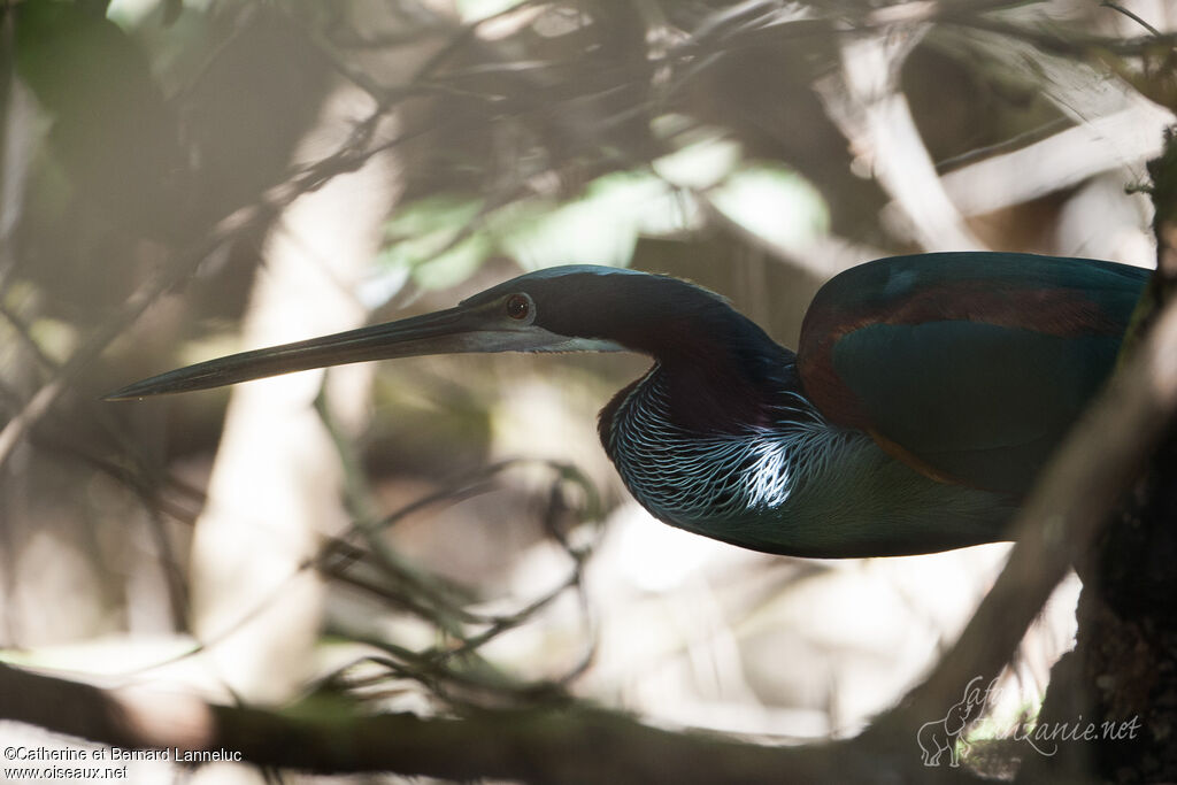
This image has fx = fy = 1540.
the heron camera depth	597 mm
